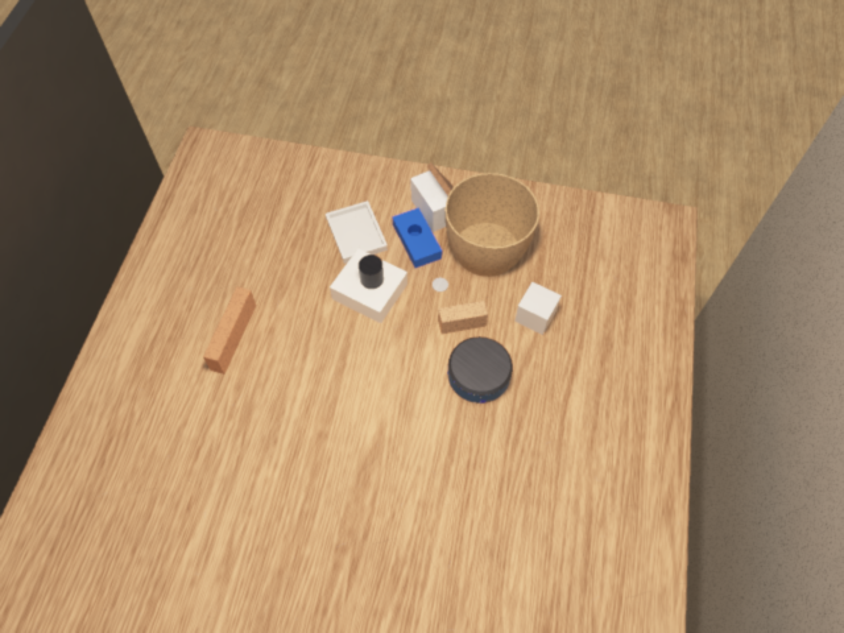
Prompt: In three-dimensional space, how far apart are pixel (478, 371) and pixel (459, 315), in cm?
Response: 9cm

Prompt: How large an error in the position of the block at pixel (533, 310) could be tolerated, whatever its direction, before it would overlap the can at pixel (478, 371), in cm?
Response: 6cm

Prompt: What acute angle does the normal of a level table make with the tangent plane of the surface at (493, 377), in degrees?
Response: 90 degrees

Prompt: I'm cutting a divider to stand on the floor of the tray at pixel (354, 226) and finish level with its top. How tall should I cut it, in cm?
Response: 1cm

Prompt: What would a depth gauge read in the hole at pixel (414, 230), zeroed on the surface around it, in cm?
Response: 2cm

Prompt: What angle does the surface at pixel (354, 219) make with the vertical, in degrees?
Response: 89 degrees

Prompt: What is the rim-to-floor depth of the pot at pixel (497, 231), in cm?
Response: 9cm

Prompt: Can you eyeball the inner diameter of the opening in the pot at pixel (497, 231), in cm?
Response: 12cm

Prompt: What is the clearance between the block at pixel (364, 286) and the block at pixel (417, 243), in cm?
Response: 3cm

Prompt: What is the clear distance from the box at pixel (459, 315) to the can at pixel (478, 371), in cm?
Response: 3cm

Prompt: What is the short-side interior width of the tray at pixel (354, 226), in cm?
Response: 6cm

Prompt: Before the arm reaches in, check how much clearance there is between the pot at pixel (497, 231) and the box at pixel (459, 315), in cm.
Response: 5cm

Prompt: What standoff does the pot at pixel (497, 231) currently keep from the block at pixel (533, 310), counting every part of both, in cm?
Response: 4cm

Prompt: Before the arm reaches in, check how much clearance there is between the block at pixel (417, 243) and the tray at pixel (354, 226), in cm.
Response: 2cm

